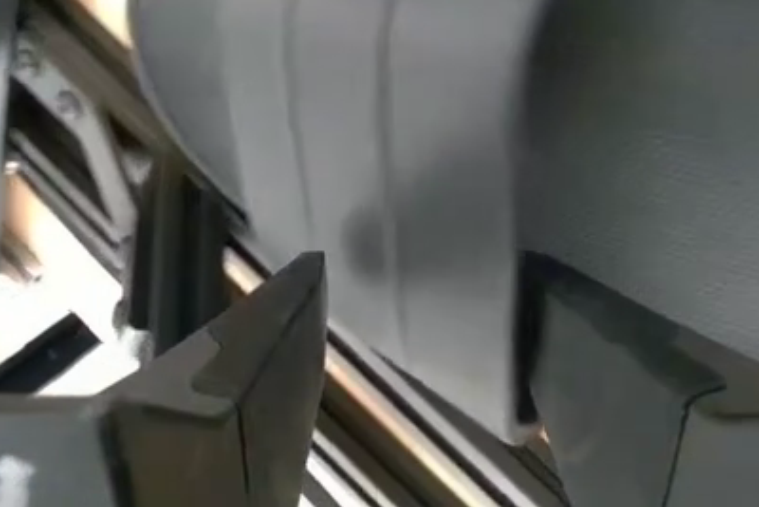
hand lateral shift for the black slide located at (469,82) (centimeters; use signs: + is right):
0.4
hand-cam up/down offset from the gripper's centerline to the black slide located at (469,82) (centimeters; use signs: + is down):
-3.8
